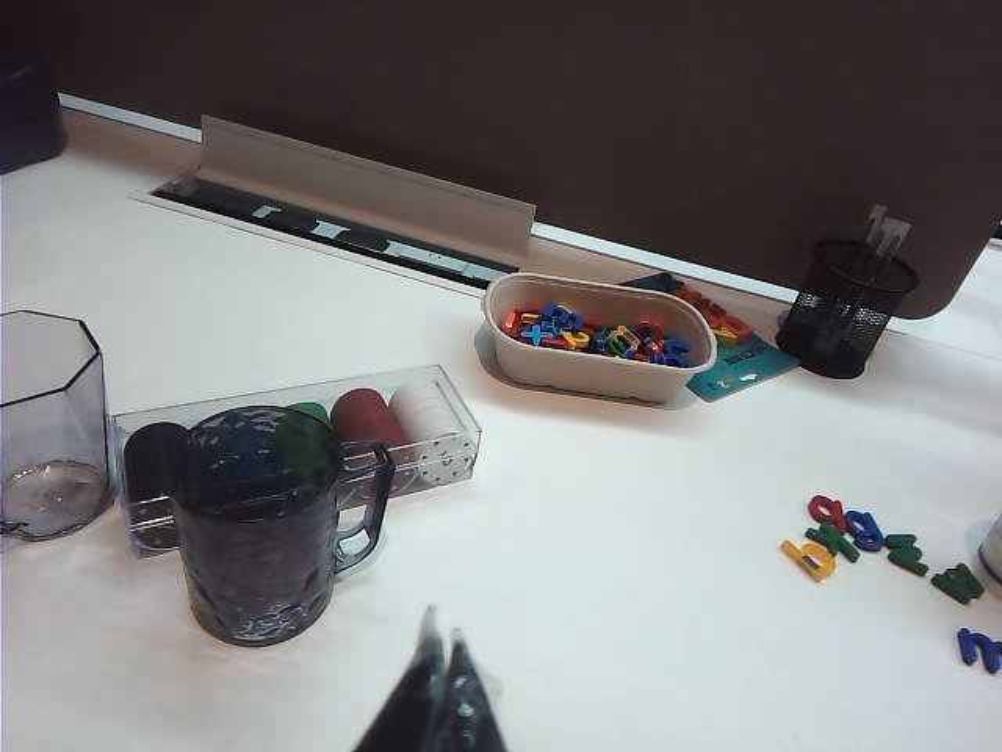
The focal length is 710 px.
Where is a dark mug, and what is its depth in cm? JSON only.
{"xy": [270, 522], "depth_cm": 30.6}
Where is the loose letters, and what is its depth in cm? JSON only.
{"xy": [877, 547], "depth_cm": 48.9}
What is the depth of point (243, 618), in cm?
34.5
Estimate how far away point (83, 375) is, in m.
0.350
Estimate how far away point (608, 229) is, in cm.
75.6
